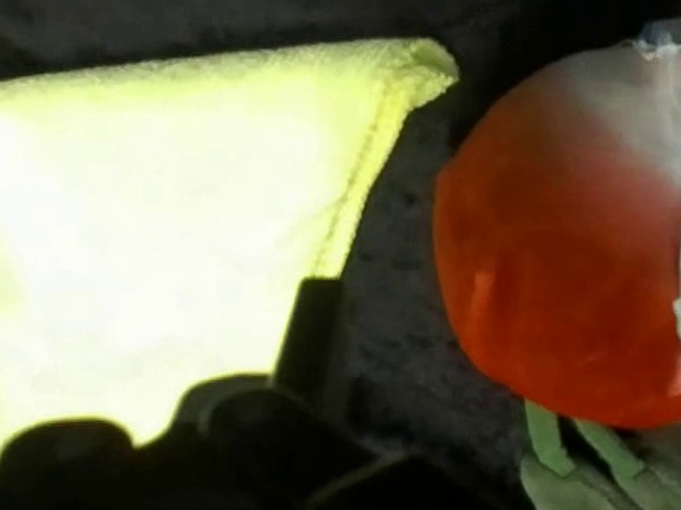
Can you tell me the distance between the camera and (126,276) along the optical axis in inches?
9.98

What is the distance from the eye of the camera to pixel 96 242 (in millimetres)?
248

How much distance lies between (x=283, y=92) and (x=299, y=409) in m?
0.12

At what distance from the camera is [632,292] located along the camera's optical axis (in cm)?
18.0

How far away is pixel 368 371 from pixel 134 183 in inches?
3.84

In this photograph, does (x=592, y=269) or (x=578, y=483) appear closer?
(x=592, y=269)

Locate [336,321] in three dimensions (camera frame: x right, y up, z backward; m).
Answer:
(0.000, -0.009, -0.142)

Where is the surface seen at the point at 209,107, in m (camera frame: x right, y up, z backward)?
(-0.029, 0.034, -0.227)

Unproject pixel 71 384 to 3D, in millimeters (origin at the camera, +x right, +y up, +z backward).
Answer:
(-68, -33, -263)

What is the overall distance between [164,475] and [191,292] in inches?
5.62

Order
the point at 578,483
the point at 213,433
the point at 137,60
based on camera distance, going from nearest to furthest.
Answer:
the point at 213,433 < the point at 137,60 < the point at 578,483

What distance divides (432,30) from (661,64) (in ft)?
0.20

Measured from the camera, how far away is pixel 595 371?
18.9cm

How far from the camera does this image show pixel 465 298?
20.5cm

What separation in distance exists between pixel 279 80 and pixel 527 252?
0.07 m

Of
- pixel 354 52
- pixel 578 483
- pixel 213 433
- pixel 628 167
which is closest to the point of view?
pixel 213 433

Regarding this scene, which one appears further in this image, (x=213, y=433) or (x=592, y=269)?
(x=592, y=269)

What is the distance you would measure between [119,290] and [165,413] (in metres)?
0.04

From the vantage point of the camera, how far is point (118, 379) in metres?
0.27

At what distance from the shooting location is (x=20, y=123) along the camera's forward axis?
0.24m

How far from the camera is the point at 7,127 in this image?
0.24 metres

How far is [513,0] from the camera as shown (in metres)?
0.22
